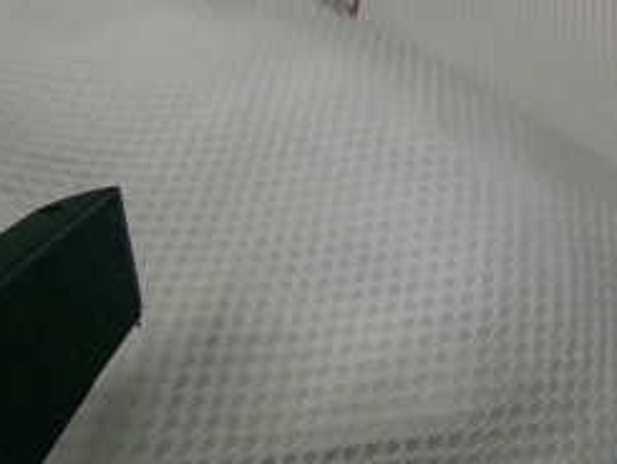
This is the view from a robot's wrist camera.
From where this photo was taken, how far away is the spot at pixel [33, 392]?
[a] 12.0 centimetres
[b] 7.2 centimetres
b
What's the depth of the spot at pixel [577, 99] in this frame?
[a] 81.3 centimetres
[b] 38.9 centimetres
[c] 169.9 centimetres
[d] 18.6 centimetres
d
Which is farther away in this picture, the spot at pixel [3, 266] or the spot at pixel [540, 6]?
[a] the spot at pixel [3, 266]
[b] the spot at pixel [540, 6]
b
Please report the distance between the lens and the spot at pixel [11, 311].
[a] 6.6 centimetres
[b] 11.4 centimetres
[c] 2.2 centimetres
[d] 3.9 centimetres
a
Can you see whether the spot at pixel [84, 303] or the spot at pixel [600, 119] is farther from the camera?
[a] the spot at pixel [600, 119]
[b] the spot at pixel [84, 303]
a
